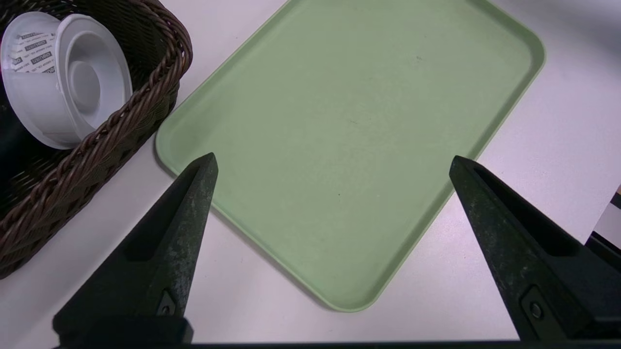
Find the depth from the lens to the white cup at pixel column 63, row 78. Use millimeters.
215 millimeters
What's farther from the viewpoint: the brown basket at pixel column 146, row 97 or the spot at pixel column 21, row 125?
the spot at pixel column 21, row 125
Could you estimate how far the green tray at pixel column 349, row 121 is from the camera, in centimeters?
33.4 centimeters
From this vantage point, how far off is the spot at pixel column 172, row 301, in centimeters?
8.0 centimeters
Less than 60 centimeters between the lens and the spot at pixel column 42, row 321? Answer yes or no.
yes
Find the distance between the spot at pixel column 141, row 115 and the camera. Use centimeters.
22.9 centimeters
